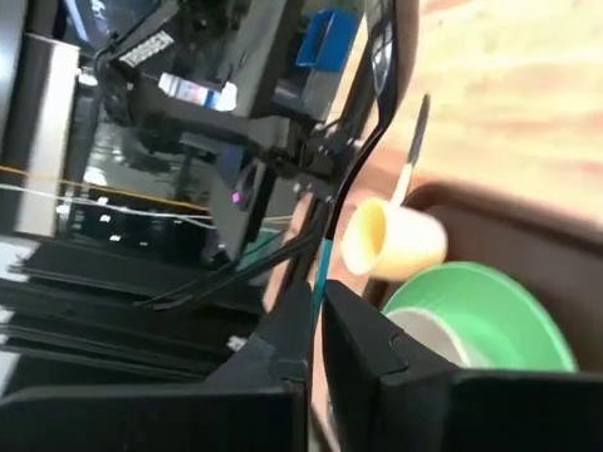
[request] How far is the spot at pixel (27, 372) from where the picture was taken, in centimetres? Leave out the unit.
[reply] 260.6
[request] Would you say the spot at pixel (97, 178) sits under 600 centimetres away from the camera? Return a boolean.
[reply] true
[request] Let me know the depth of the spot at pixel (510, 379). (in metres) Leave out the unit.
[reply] 0.036
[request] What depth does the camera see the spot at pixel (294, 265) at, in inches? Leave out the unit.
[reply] 31.9
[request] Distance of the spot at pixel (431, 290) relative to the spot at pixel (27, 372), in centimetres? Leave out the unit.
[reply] 308.3
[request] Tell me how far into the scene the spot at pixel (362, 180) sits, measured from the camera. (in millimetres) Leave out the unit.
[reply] 696
